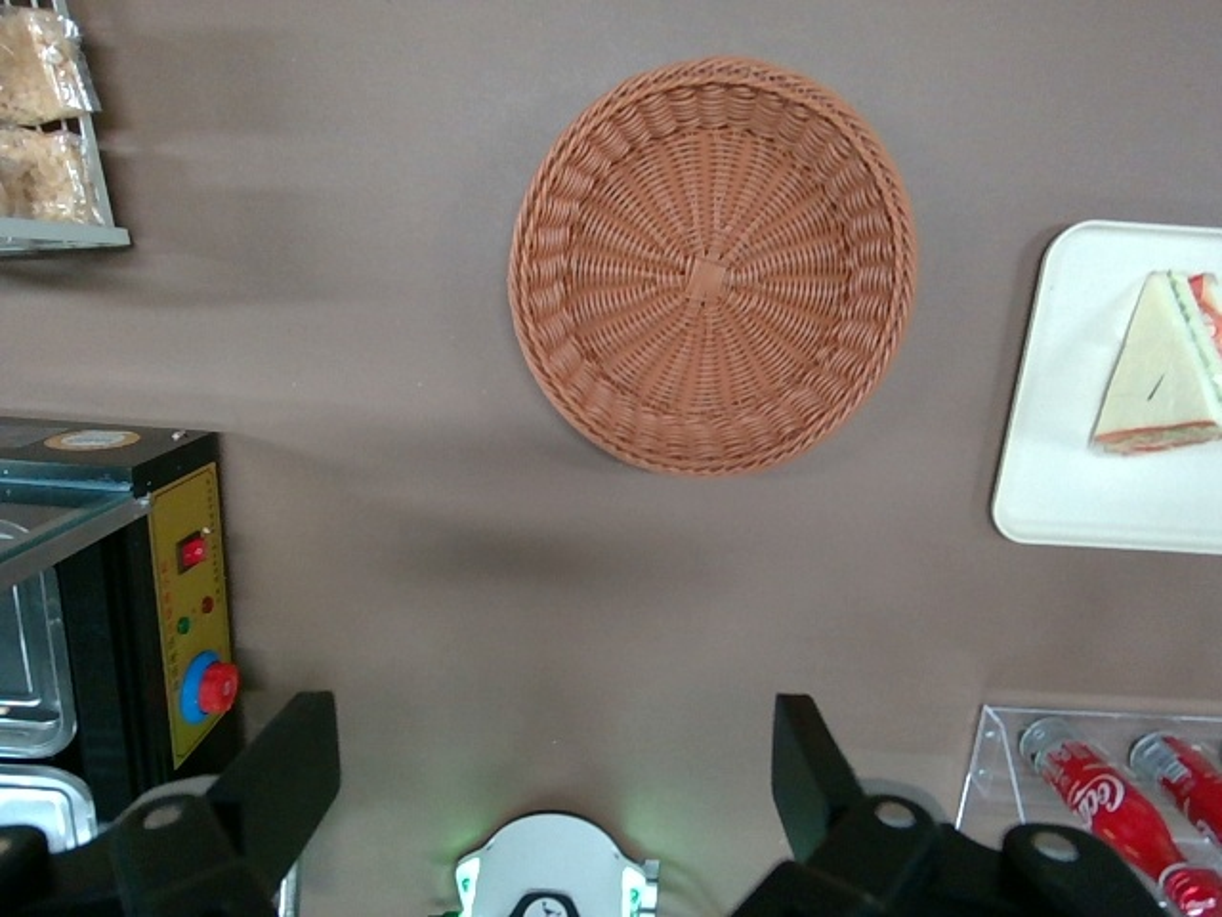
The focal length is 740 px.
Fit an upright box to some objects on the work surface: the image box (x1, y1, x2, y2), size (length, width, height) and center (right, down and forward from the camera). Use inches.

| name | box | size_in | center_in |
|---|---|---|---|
| round wicker basket | [510, 57, 916, 476] | [11.2, 11.1, 2.4] | [2.9, -5.3, 22.1] |

